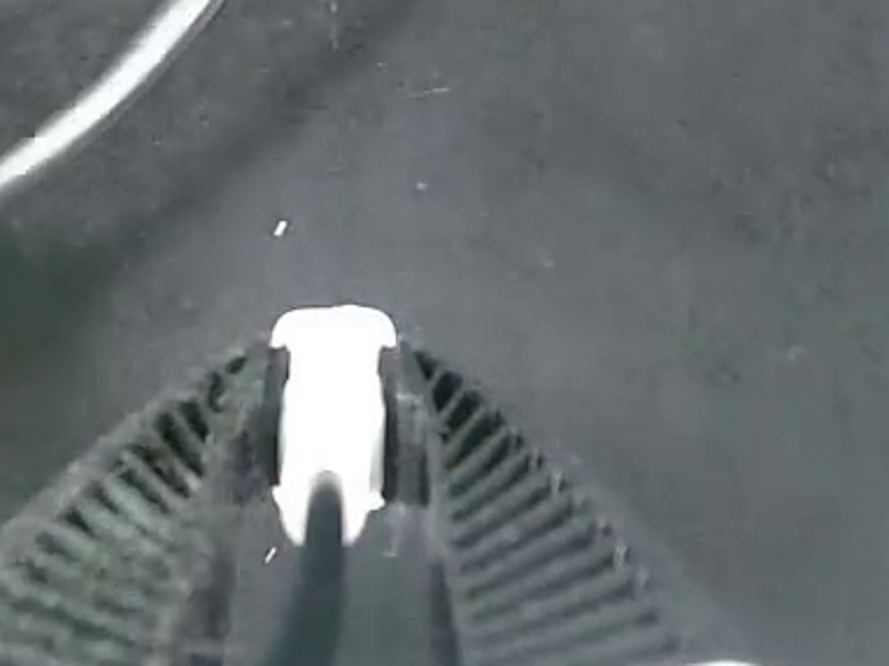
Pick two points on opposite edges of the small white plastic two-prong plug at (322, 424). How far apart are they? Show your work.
Actual size ≈ 1.3 cm
Endpoints: (278, 424), (392, 424)
Apparent size = 392 - 278 = 114 px
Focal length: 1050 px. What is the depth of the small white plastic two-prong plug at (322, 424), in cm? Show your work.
Distance = focal length * actual size / apparent size = 1050 * 1.3 / 114 = 12.0 cm
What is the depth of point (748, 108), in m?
0.18
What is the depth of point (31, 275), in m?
0.17
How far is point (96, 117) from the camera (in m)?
0.17
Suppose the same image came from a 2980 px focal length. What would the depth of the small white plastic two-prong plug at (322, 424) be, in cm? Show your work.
Distance = focal length * actual size / apparent size = 2980 * 1.3 / 114 = 34.0 cm
